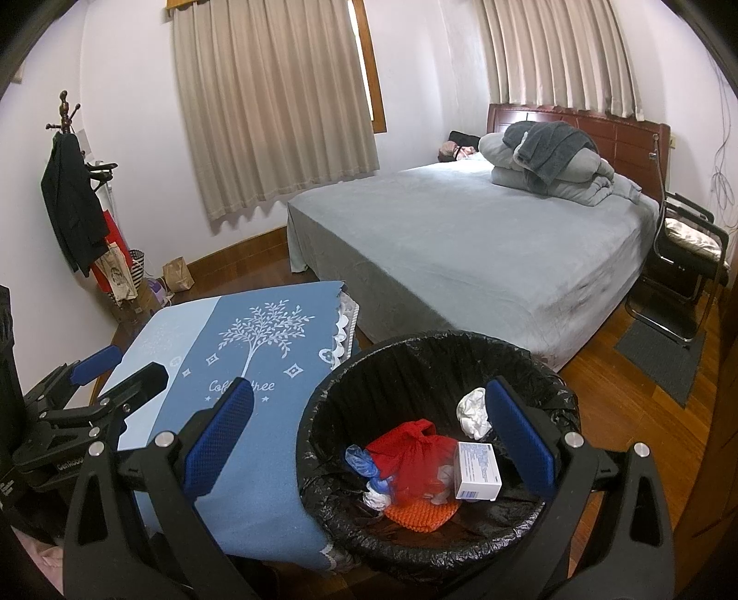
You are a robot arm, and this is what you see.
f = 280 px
* **the white box seen at (478, 471) → the spot at pixel (484, 367) length:** 16 centimeters.
* **range the red bag seen at (406, 457) to the paper bag seen at (178, 275):** 227 centimeters.
* **farther one between the white box seen at (478, 471) and the blue wrapper seen at (365, 462):** The blue wrapper.
* **the blue tree-print cloth seen at (258, 369)–the bed seen at (461, 249) distance:** 61 centimeters.
* **shallower of the red bag seen at (406, 457) and the bed seen at (461, 249):** The red bag.
* **more remote of the black-lined trash bin seen at (323, 397) and the spot at pixel (360, 148):** The spot at pixel (360, 148).
* **the blue tree-print cloth seen at (258, 369) depth value:** 44 centimeters.
